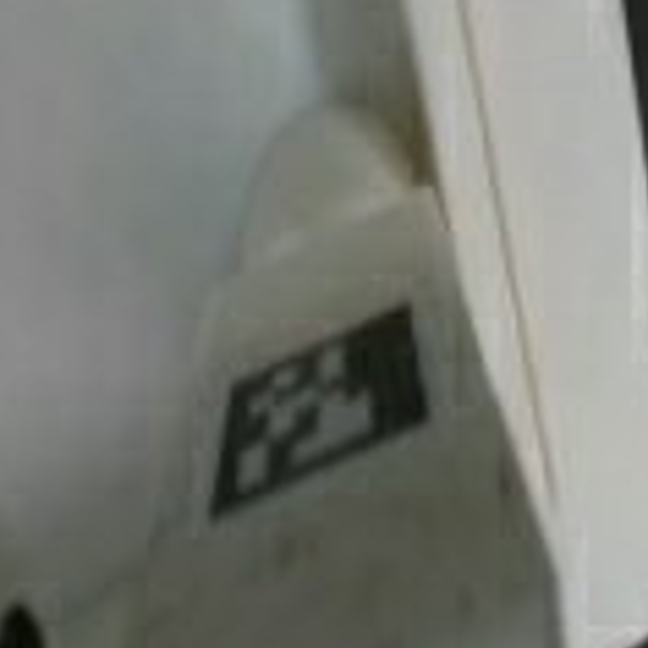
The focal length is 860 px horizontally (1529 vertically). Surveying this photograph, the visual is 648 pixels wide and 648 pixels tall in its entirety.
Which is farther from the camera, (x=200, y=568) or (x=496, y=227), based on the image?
(x=496, y=227)

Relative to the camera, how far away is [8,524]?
0.530 ft

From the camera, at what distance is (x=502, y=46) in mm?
120

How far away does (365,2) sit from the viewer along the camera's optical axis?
0.470ft

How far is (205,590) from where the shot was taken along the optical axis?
75mm

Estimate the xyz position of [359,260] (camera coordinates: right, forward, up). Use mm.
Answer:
(4, 106, 4)

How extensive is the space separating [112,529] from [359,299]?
0.263 feet

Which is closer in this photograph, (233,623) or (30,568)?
(233,623)

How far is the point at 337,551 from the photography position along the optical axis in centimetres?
7.2

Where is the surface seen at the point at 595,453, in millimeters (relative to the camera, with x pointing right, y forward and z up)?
(43, 138, -11)

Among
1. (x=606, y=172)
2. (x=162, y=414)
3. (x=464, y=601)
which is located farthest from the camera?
(x=162, y=414)

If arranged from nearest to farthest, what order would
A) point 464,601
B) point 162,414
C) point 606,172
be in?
point 464,601 < point 606,172 < point 162,414

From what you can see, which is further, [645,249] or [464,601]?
[645,249]

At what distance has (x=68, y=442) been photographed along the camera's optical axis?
0.159 meters

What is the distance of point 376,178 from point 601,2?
0.035m

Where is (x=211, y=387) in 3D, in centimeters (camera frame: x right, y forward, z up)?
(-1.3, 9.8, -0.4)

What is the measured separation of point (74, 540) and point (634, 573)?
0.325 ft

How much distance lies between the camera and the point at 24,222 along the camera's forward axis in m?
0.148

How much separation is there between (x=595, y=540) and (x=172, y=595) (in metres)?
0.087

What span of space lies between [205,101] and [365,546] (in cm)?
8.3

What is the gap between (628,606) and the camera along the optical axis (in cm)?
14.6

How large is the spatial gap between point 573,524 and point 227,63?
71 mm

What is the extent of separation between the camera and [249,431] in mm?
89
